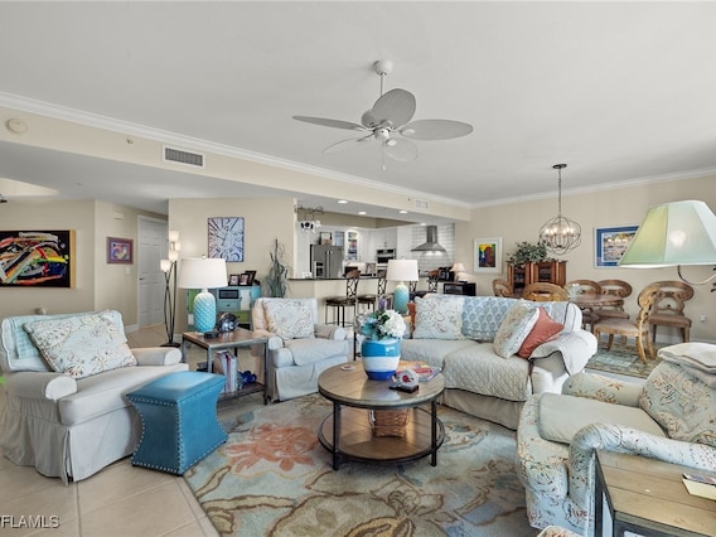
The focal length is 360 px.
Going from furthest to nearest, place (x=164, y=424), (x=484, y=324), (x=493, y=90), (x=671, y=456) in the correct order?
(x=484, y=324) > (x=493, y=90) > (x=164, y=424) > (x=671, y=456)

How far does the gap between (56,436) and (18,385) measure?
45 centimetres

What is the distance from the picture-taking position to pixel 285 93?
9.72 ft

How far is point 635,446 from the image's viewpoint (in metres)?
1.29

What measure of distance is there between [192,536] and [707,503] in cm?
206

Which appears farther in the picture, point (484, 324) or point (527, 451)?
point (484, 324)

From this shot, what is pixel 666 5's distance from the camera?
187 centimetres

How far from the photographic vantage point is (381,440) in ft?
7.91

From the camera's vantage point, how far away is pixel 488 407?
2.87 meters

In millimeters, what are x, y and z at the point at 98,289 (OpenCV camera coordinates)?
(-4450, 361, 6403)

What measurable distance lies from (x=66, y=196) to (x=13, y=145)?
10.1 feet

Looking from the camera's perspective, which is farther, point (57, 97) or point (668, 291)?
point (668, 291)

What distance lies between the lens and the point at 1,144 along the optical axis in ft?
10.6

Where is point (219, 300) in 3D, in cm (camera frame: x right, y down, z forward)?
(-213, 50, 568)

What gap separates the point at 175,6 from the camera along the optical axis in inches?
79.5

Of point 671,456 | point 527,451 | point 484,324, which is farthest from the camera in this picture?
point 484,324

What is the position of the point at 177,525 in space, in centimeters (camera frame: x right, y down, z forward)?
(-90, 129, 184)

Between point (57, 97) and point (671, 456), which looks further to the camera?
point (57, 97)

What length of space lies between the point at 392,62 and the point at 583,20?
1.16 m

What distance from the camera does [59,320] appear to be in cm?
265

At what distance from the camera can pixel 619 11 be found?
1.93 meters

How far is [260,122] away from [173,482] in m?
3.05

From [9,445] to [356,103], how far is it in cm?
350
